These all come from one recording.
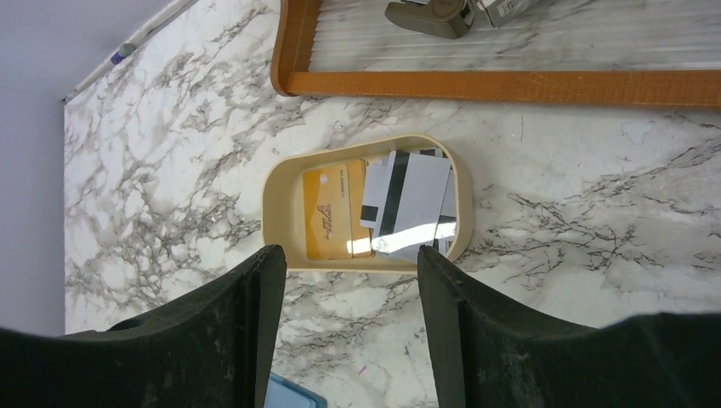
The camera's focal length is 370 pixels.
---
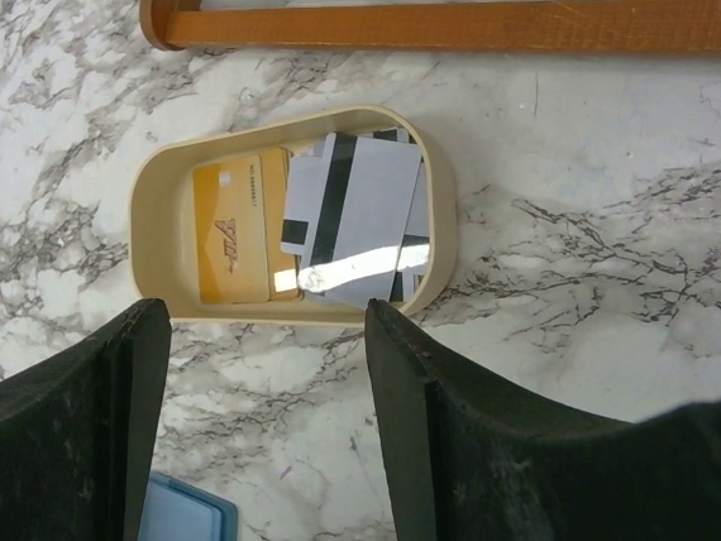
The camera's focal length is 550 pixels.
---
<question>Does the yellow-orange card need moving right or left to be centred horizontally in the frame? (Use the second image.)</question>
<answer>Right</answer>
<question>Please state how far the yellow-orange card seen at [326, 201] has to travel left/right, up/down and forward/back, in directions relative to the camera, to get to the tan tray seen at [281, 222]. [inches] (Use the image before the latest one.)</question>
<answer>Left by 1.8 inches, down by 0.8 inches, forward by 0.4 inches</answer>
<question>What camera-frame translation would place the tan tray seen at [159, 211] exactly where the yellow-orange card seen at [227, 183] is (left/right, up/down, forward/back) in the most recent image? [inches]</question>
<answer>Right by 1.7 inches, up by 0.6 inches, back by 0.4 inches</answer>
